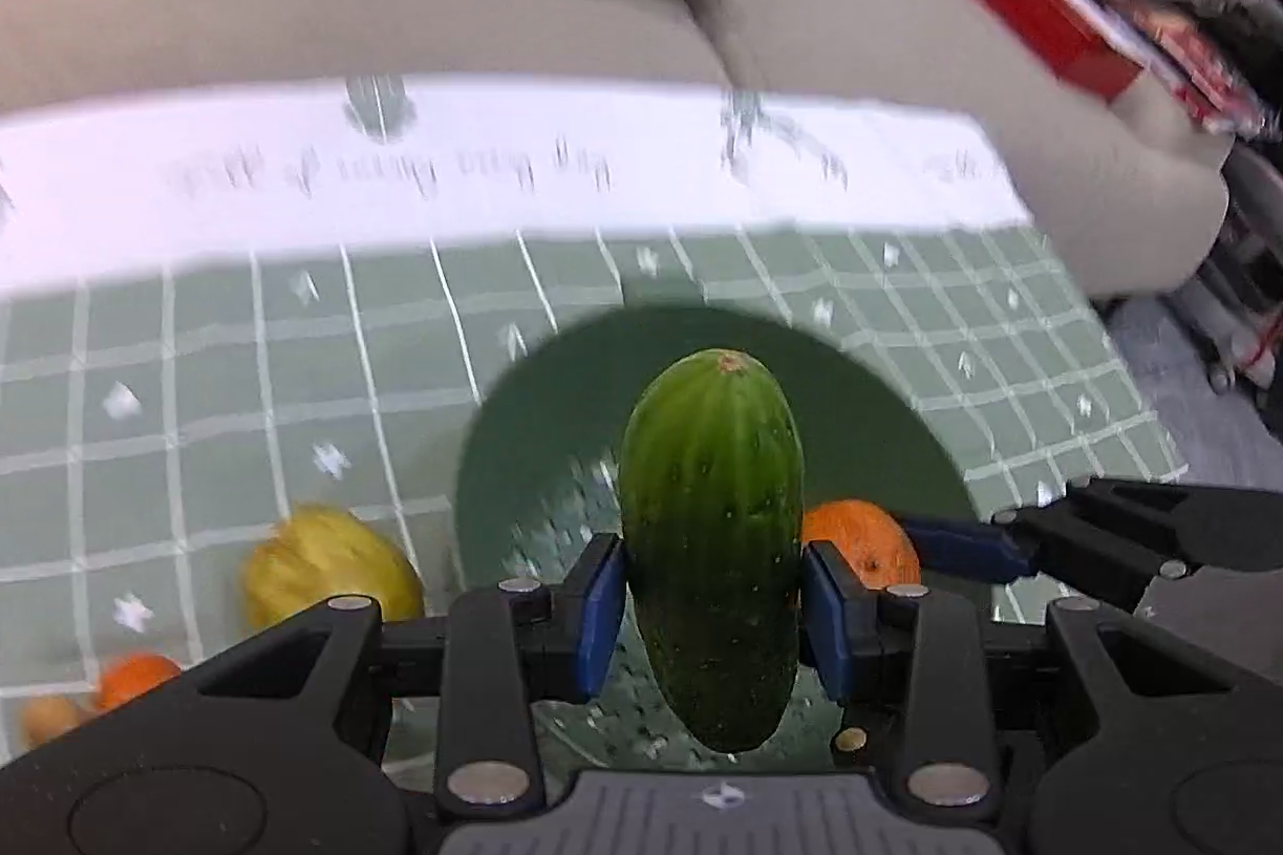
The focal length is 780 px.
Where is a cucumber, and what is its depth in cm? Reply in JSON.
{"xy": [708, 462], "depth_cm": 11.8}
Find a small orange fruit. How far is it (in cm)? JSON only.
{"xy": [872, 541], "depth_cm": 21.5}
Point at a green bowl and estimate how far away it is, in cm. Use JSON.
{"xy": [534, 494], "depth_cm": 30.1}
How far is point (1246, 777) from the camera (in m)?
0.052
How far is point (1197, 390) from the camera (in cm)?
142.7
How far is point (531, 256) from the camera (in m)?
0.399
